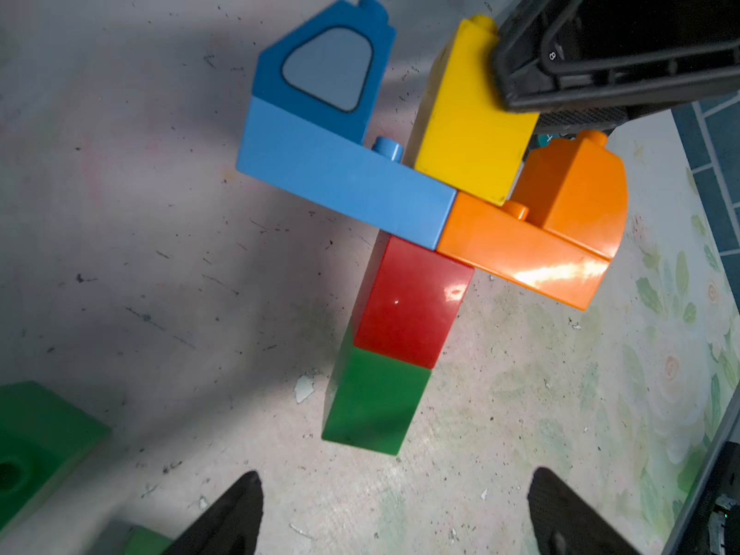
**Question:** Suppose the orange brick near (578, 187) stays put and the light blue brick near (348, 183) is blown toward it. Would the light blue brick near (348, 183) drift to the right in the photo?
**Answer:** Yes

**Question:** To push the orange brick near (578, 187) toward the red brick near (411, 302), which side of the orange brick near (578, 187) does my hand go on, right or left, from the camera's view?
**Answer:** Right

